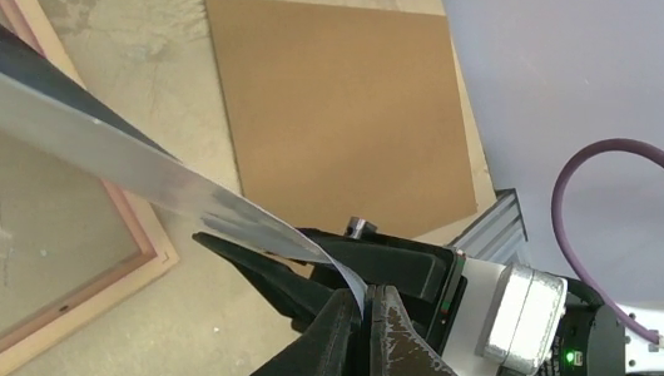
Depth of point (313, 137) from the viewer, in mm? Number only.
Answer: 622
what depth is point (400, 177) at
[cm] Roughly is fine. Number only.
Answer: 72
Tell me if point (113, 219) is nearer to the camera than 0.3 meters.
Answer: No
